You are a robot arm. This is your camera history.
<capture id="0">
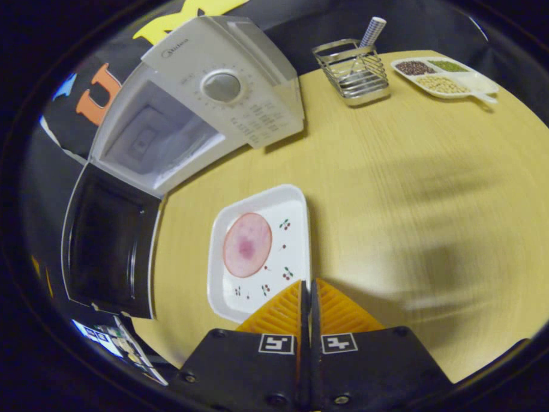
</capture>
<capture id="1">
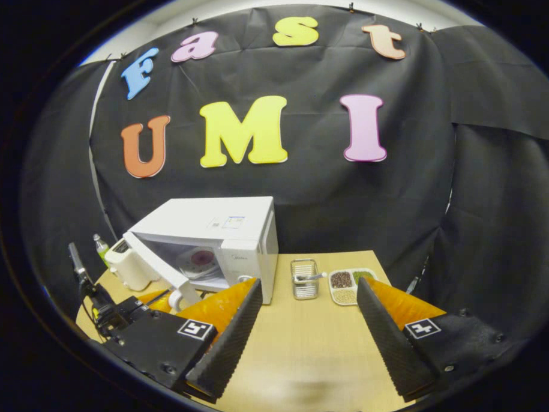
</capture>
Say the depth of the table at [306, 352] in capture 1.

About 12.5 in.

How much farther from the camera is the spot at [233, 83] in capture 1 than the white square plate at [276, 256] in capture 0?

17.2 in.

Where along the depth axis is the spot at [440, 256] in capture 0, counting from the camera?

About 4.3 in.

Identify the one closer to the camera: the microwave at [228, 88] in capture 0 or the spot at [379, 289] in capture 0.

The spot at [379, 289] in capture 0.

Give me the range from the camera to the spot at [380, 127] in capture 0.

About 7.5 in.

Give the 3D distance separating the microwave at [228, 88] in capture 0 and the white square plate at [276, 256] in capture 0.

About 8.4 in.

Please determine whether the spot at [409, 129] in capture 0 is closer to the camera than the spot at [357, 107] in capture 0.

Yep.

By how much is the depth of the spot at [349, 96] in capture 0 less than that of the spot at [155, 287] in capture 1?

11.9 in.

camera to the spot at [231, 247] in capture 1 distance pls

About 15.5 in.

